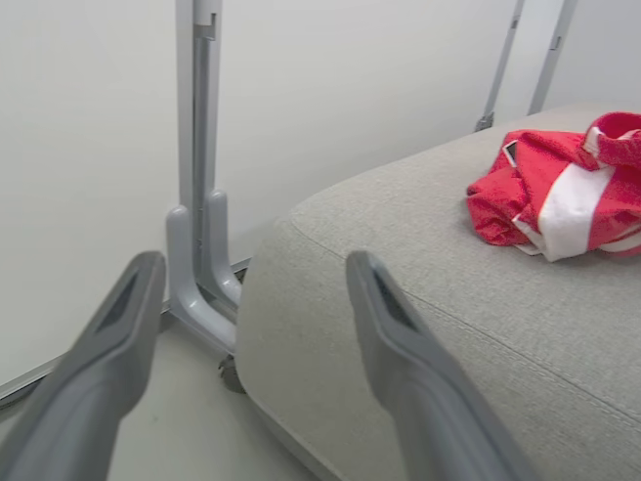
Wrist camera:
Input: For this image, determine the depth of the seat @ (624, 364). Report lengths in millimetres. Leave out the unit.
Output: 336
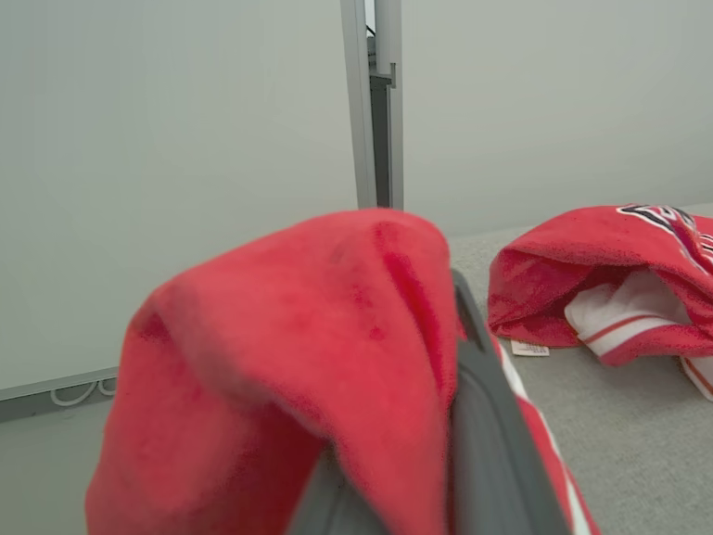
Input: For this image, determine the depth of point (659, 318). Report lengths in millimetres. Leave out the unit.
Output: 225
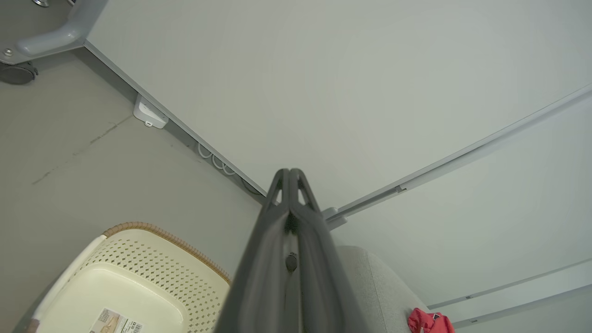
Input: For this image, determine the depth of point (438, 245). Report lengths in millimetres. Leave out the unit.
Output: 1037
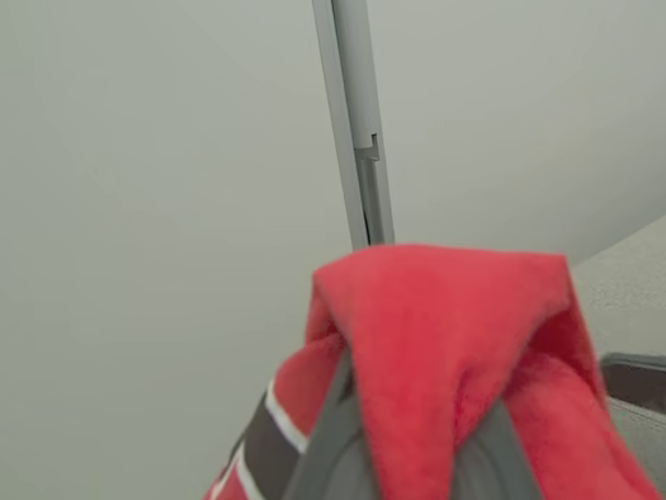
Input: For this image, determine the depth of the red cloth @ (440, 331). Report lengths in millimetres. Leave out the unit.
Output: 82
